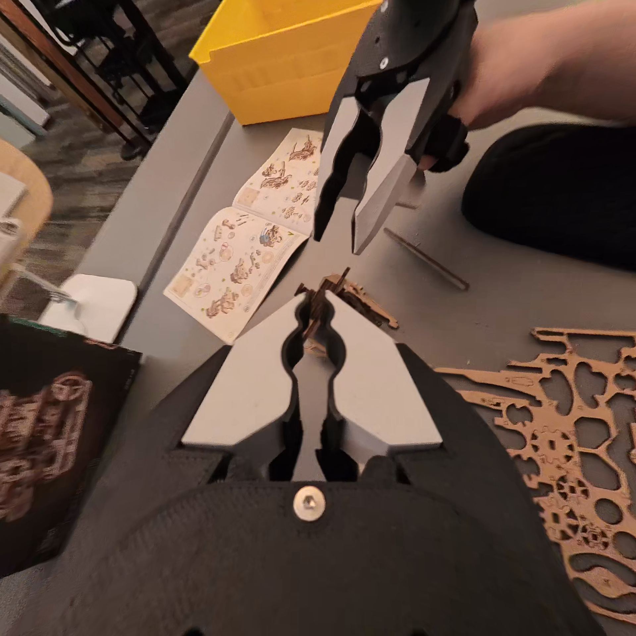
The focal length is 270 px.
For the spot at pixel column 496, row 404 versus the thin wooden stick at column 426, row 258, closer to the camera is the spot at pixel column 496, row 404.
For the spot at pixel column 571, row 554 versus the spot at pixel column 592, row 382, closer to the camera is the spot at pixel column 571, row 554.
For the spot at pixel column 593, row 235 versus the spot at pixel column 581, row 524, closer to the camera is the spot at pixel column 581, row 524.
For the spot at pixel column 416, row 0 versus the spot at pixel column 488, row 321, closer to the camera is the spot at pixel column 416, row 0.
